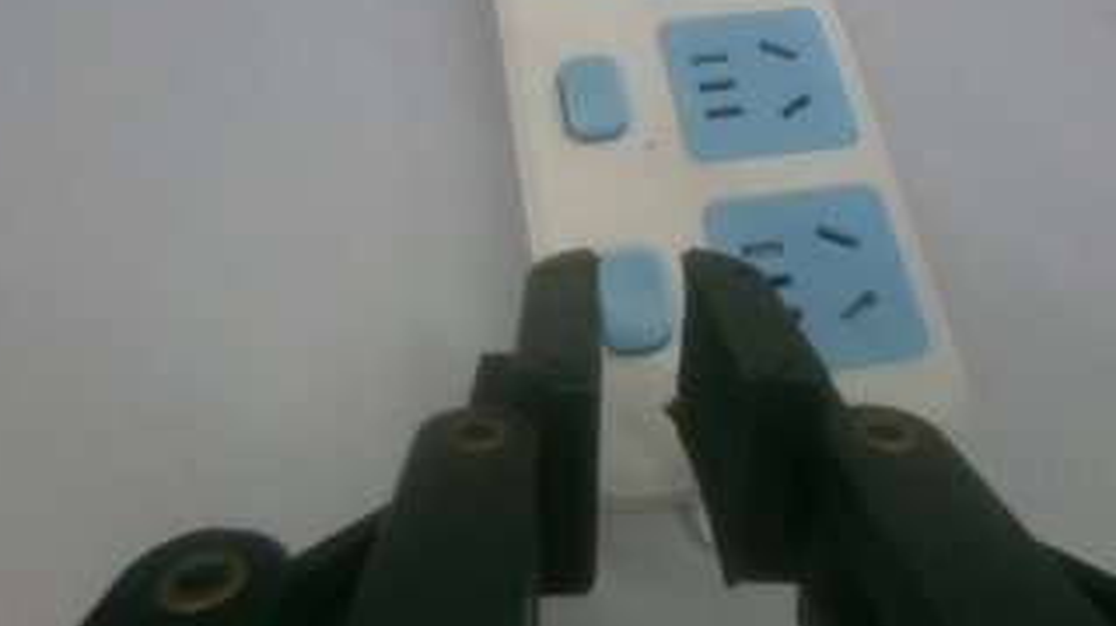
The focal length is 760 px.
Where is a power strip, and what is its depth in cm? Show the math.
Location: (701, 145)
Endpoints: (525, 189), (861, 90)
Size in the image = √((861 - 525)² + (189 - 90)²) = 350 px
Actual size ≈ 7.1 cm
Distance = focal length × actual size / size in the image = 760 × 7.1 / 350 = 15.4 cm
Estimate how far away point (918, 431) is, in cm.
7.2
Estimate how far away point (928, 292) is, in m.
0.136
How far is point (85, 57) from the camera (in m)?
0.184
